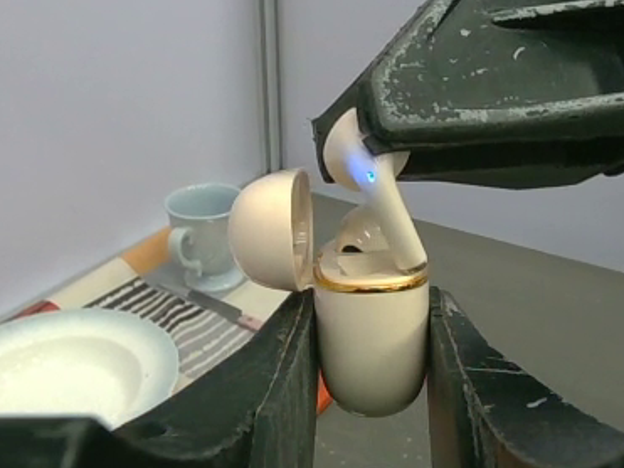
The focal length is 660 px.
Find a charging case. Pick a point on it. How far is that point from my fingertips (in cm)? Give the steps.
Where the fingertips would meet: pixel (372, 307), depth ≈ 14.9 cm
Charging case: pixel (372, 305), depth ≈ 11.8 cm
Ahead = object depth - fingertip depth = 11.8 - 14.9 = -3.1 cm
Right of the fingertips ≈ 0.0 cm
Down from the fingertips ≈ -0.4 cm
Total distance = √(ahead² + right² + down²) = √((-3.1)² + 0.0² + (-0.4)²) = 3.1 cm
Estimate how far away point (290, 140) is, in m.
1.021
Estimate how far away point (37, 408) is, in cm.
52.0
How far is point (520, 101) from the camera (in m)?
0.126
